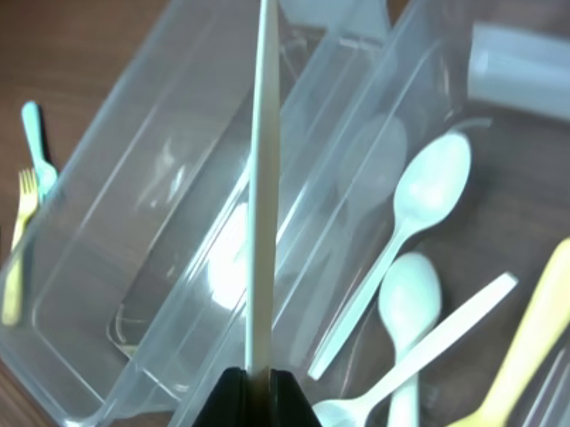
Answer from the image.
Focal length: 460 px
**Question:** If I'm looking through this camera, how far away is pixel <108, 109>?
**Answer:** 300 millimetres

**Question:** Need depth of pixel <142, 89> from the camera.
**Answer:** 313 millimetres

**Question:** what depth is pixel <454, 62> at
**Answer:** 276 millimetres

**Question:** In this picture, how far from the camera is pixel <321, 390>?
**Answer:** 273 millimetres

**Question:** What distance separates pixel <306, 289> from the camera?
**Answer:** 300 millimetres

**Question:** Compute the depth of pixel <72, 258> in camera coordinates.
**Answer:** 321 millimetres

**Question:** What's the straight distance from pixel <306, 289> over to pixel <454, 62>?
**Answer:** 164 millimetres

